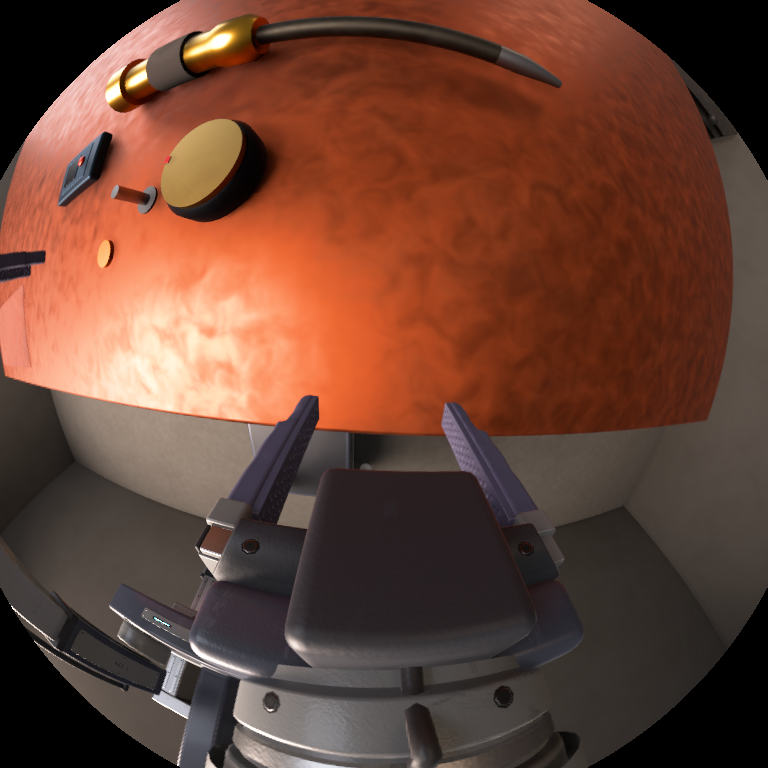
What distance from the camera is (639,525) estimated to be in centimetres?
151.8

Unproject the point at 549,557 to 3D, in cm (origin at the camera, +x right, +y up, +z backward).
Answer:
(4.2, -4.4, -4.6)

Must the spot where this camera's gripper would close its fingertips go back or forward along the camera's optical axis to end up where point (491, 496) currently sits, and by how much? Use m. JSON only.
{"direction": "back", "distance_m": 0.080}

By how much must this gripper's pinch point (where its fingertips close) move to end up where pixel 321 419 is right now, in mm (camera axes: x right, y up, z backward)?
(-98, -39, -239)

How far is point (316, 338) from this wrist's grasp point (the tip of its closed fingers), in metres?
0.233

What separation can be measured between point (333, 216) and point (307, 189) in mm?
61

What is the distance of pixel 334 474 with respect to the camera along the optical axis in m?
0.046

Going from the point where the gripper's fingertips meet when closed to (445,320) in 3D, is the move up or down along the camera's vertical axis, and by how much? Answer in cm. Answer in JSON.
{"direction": "up", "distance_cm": 10.8}

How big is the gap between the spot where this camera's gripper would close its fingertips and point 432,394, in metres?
0.241

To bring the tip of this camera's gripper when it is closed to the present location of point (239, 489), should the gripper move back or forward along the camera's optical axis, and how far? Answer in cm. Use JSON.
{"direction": "back", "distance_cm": 9.1}

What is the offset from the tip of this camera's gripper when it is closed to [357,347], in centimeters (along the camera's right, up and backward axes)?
(-3.6, 7.0, -20.2)

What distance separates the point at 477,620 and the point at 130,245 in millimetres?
637

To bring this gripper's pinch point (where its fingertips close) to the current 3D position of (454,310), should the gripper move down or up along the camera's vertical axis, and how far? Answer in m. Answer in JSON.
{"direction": "up", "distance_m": 0.122}

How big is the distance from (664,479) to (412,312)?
3095mm

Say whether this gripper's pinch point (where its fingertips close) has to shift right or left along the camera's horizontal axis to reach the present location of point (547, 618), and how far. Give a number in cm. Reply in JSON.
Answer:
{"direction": "right", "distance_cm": 3.5}

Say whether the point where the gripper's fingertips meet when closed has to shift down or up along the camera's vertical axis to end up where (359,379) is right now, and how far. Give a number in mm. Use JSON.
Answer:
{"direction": "up", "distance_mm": 24}

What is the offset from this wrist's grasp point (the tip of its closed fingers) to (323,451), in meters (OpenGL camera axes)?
(-0.268, -0.283, -0.950)

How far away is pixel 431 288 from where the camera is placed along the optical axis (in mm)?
343

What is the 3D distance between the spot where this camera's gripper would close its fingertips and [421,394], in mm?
236

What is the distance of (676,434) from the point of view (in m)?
1.326
